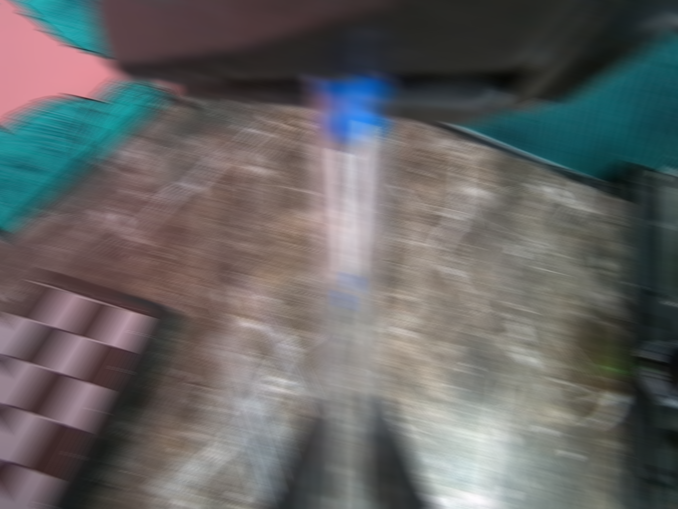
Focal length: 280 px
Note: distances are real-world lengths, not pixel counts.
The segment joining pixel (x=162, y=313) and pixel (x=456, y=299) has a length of 33 centimeters.
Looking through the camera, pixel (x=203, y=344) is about 31 centimeters away.
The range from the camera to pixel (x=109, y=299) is 30 centimeters.
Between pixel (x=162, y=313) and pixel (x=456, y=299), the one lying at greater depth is pixel (x=456, y=299).
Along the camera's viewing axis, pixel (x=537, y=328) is 33 centimeters out.
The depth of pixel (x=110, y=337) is 28 centimeters.
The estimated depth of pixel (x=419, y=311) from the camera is 34 centimeters.
